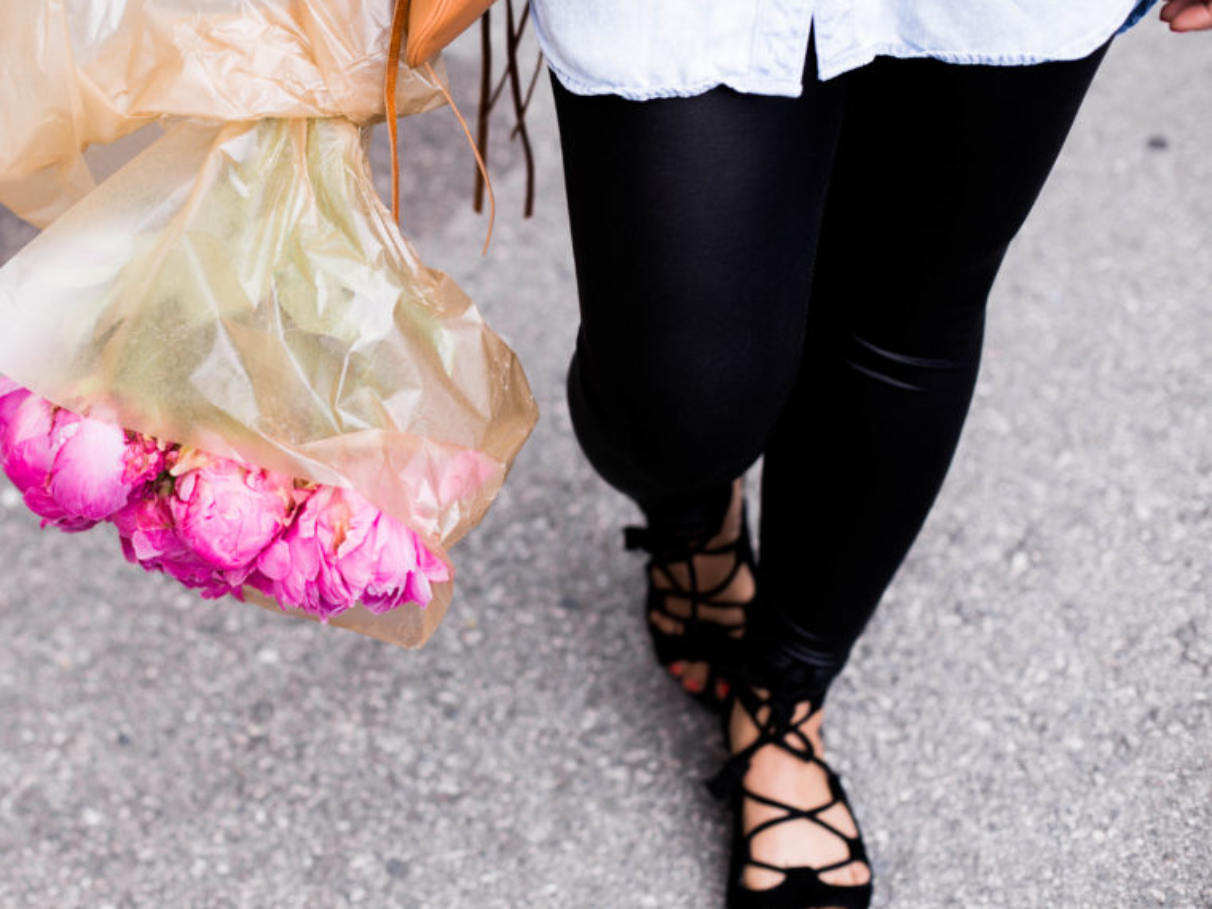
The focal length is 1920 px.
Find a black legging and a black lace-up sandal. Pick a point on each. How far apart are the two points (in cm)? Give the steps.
Black legging: at (799, 311), depth ~ 122.6 cm
Black lace-up sandal: at (696, 602), depth ~ 157.0 cm
Offset across the image ~ 21.6 cm
Depth offset = 157.0 - 122.6 = 34.4 cm
Straight-line distance = sqrt(offset across the image**2 + depth offset**2) = sqrt(21.6**2 + 34.4**2) = 40.6 cm
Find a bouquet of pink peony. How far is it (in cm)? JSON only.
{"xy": [206, 512], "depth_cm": 116.8}
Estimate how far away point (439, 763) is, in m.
1.575
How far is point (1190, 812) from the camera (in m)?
1.485
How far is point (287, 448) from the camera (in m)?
1.182
